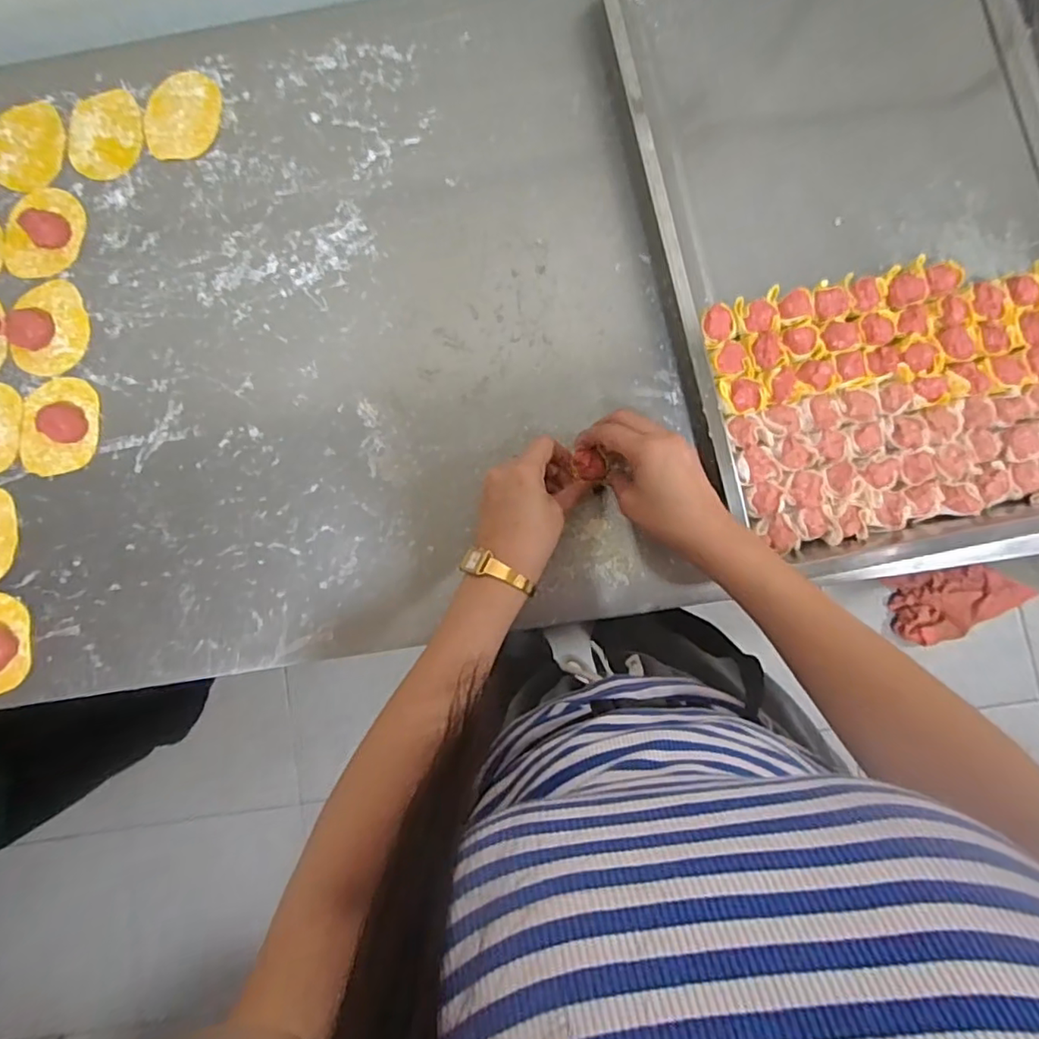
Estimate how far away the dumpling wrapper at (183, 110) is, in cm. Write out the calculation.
Opposite edges: (183, 71), (183, 161)
Real size ≈ 8.6 cm
Size in pixels = 161 - 71 = 90 px
Focal length ≈ 570 px
Depth = focal length · real size / size in pixels = 570 · 8.6 / 90 = 54.5 cm
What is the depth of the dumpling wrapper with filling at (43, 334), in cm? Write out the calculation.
Opposite edges: (48, 281), (48, 378)
Real size ≈ 8.9 cm
Size in pixels = 378 - 281 = 97 px
Depth = focal length · real size / size in pixels = 570 · 8.9 / 97 = 52.3 cm
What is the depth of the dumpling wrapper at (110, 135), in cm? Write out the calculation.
Opposite edges: (106, 91), (105, 181)
Real size ≈ 8.6 cm
Size in pixels = √((106 - 105)² + (181 - 91)²) = 90 px
Depth = focal length · real size / size in pixels = 570 · 8.6 / 90 = 54.5 cm
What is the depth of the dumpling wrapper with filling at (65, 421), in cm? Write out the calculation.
Opposite edges: (60, 378), (60, 475)
Real size ≈ 8.8 cm
Size in pixels = 475 - 378 = 97 px
Depth = focal length · real size / size in pixels = 570 · 8.8 / 97 = 51.7 cm
